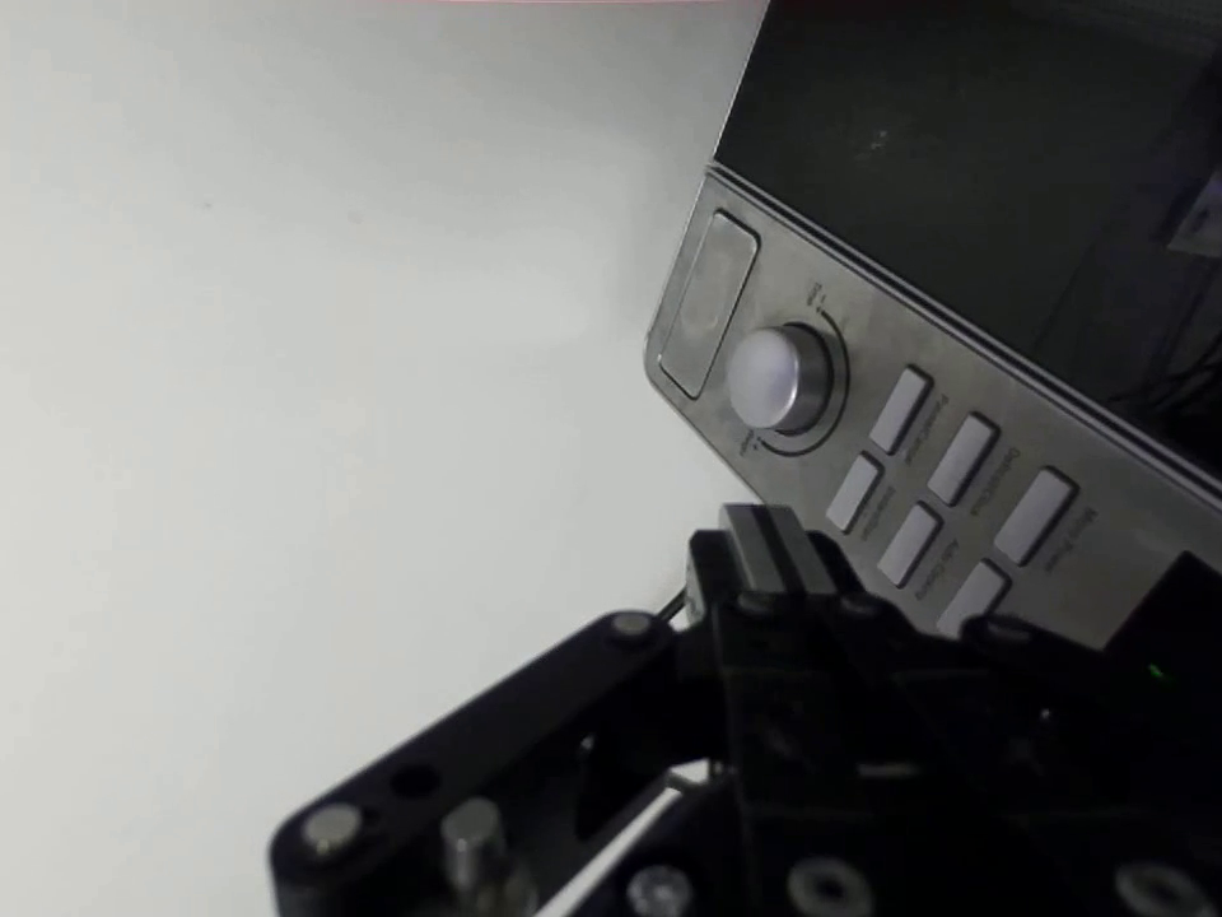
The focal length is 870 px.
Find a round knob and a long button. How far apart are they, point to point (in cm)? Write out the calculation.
Round knob: at (779, 371), depth ≈ 24.7 cm
Long button: at (903, 552), depth ≈ 22.7 cm
Difference across the image ≈ 5.6 cm
Depth difference = 24.7 - 22.7 = 2.0 cm
Distance = √(difference across the image² + depth difference²) = √(5.6² + 2.0²) = 5.9 cm
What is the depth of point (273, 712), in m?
0.373
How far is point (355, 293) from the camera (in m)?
0.276
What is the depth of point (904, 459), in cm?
22.6
